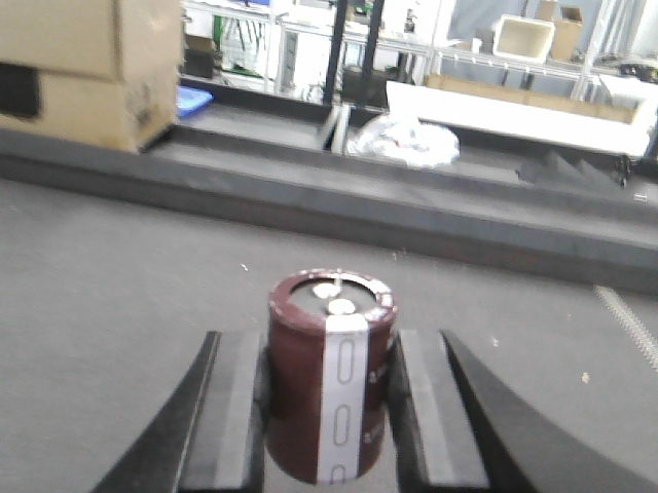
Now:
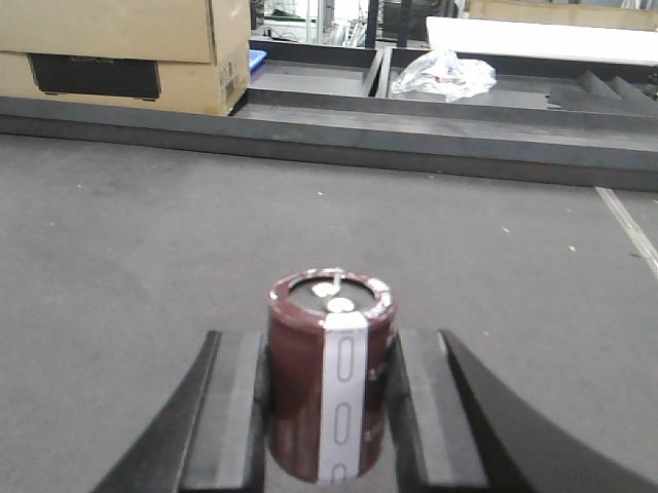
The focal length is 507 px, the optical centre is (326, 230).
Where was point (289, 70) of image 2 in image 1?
[234, 116]
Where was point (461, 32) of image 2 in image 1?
[420, 98]
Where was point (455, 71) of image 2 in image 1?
[418, 136]
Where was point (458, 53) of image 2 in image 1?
[419, 119]
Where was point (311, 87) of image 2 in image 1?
[256, 136]
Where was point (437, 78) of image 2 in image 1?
[397, 142]
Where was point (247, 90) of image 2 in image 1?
[171, 127]
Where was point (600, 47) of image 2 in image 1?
[562, 131]
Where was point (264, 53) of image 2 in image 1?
[210, 96]
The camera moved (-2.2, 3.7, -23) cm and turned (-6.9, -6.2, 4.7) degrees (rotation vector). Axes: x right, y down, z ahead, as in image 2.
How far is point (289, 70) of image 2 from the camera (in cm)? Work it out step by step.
Same point in image 1: (234, 116)
Lens distortion: small
With the camera's turn undone = (234, 116) rotated by (6.9, 6.2, -4.7) degrees = (276, 58)
Shift in x = 276 - 289 = -13 px
Pixels from centre = 276 - 326 = -50 px
Depth = (focal length * move right - pixels from centre * move ahead) / shift = (507 * (-2.2) - (-50) * (-23)) / (-13) = (-1115.4 - 1150) / (-13) = -2265.4 / (-13) = 174.3 cm
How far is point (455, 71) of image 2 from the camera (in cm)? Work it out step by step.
Same point in image 1: (418, 136)
Lens distortion: small
With the camera's turn undone = (418, 136) rotated by (6.9, 6.2, -4.7) degrees = (469, 58)
Shift in x = 469 - 455 = 14 px
Pixels from centre = 469 - 326 = 143 px
Depth = (focal length * move right - pixels from centre * move ahead) / shift = (507 * (-2.2) - 143 * (-23)) / 14 = (-1115.4 - (-3289)) / 14 = 2173.6 / 14 = 155.3 cm
